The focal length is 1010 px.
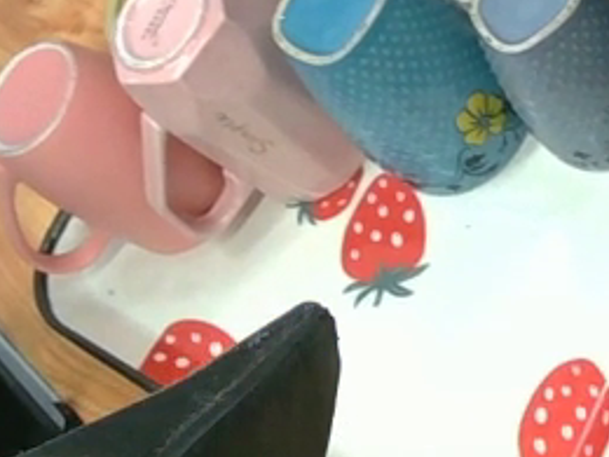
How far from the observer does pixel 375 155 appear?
44.1 cm

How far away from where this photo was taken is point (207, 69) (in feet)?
1.42

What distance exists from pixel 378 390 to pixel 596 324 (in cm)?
10.5

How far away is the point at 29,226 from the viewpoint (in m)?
0.63

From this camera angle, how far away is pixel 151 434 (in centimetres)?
9.9

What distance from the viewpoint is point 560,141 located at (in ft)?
1.31

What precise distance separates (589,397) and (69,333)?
0.28 m

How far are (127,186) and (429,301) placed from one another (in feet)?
0.50

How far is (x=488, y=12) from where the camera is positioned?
0.37 meters

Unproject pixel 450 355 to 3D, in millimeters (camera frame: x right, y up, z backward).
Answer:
(64, -55, -436)

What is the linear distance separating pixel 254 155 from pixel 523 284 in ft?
0.45

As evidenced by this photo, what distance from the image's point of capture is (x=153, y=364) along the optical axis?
52.9 centimetres

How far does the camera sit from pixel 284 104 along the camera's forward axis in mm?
452

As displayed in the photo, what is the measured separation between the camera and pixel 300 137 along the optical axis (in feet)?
1.53

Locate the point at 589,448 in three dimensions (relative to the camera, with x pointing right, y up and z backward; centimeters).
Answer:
(11.0, -8.6, -38.1)

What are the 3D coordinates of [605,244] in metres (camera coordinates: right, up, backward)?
(0.125, -0.007, -0.408)
